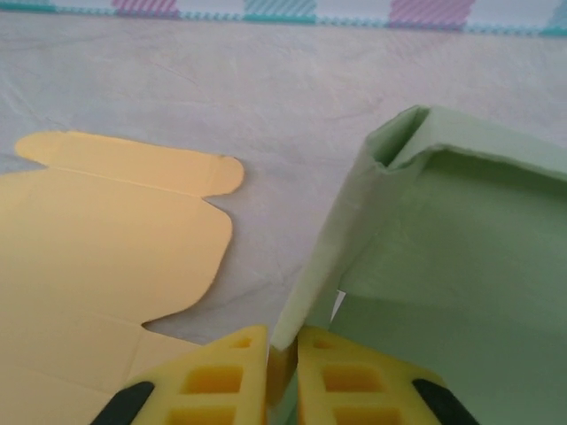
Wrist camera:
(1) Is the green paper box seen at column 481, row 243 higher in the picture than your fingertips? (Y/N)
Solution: Y
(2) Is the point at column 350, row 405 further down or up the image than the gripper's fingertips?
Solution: down
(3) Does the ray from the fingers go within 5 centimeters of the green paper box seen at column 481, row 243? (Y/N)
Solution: N
